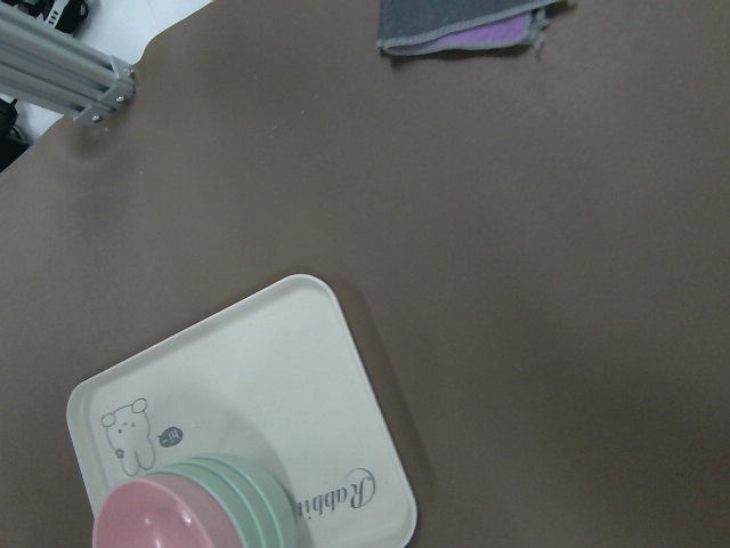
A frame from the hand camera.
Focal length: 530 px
**camera-to-pixel (84, 31) minus camera-to-pixel (69, 95)? Roughly is fine. Use a full sentence.**
The difference in camera distance, pixel (84, 31) minus pixel (69, 95), is 0.08 m.

**how far away is pixel (510, 396) from the camera in this shot
Roughly is fine. Use a full sentence.**
The distance from the camera to pixel (510, 396) comes out to 0.36 m.

**I need to know which of pixel (518, 231) and pixel (164, 182) is farther from the camera. Use a full sentence.**
Of the two, pixel (518, 231) and pixel (164, 182), the farther is pixel (164, 182).

**At what distance from the camera does pixel (169, 34) appear? Roughly is fine. Use a full sentence.**
The distance from the camera to pixel (169, 34) comes out to 0.48 m.

